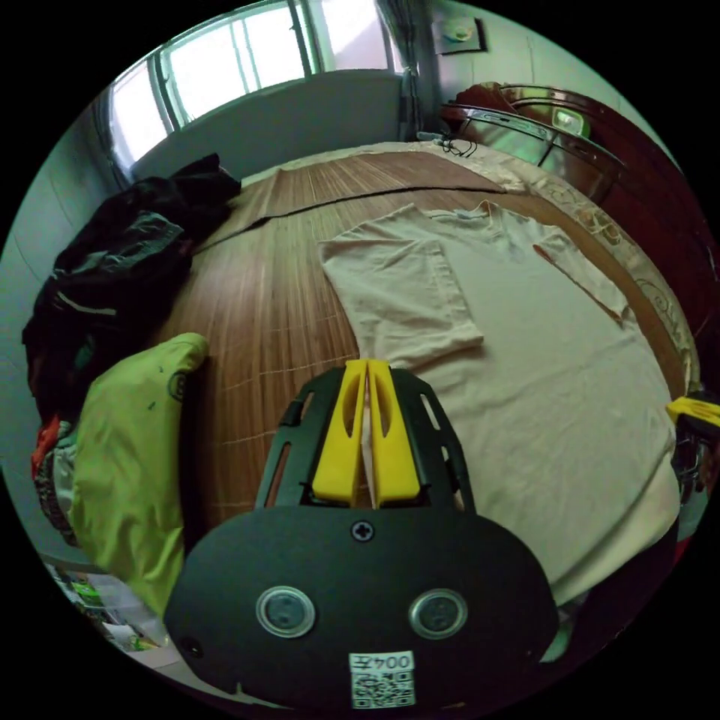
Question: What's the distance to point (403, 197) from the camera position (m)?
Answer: Roughly 0.749 m

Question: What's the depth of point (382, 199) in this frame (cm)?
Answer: Roughly 75.3 cm

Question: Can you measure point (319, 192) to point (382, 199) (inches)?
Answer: Roughly 15.2 in

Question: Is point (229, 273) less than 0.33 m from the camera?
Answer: No

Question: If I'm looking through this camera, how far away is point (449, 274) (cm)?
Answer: Roughly 49.7 cm

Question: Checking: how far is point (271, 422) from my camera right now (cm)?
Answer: Roughly 37.5 cm

